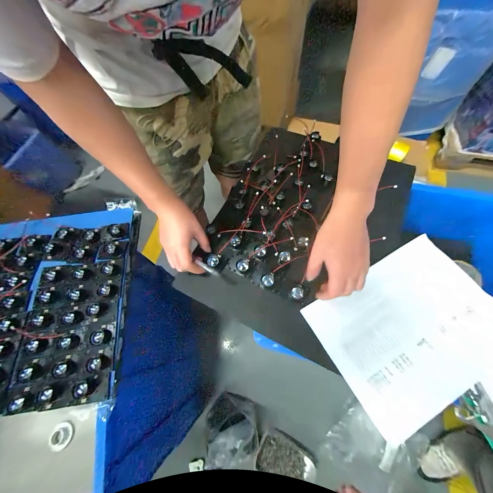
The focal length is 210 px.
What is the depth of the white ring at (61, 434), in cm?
47.5
